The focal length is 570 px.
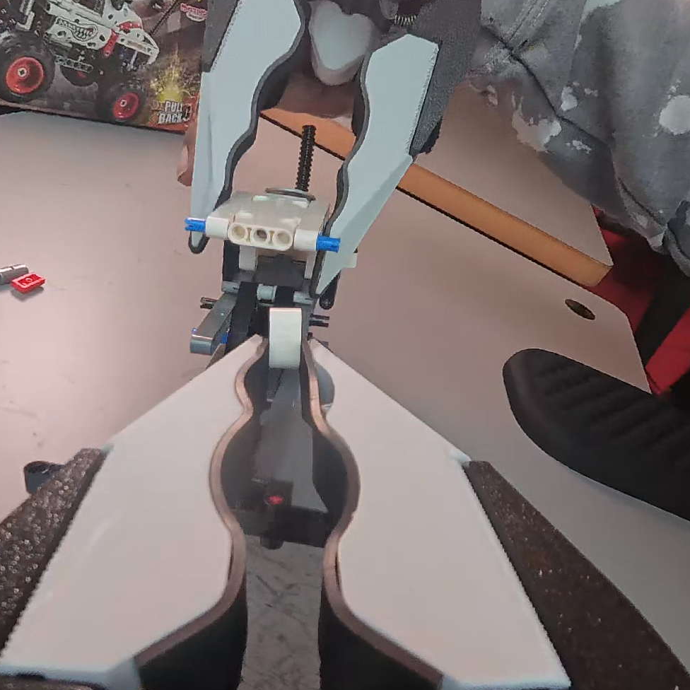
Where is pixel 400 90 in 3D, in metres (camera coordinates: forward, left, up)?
(0.230, -0.019, 0.094)

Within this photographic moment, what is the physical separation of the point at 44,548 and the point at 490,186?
2.524 ft

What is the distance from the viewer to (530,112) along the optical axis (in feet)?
1.12

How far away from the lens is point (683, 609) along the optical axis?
31.7 cm

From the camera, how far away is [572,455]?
380mm

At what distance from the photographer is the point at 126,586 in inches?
2.66

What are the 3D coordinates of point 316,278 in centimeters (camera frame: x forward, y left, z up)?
(22.7, 1.3, 2.5)

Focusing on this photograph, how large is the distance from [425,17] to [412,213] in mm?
440

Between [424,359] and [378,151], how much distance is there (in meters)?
0.21

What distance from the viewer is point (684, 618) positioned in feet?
1.02

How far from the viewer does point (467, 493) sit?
0.294 ft

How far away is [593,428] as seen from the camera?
0.40 meters

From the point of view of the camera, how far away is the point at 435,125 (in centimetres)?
23.2

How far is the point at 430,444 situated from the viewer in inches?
3.94

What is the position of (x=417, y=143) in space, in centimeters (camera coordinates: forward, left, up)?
(23.1, -2.6, 7.5)
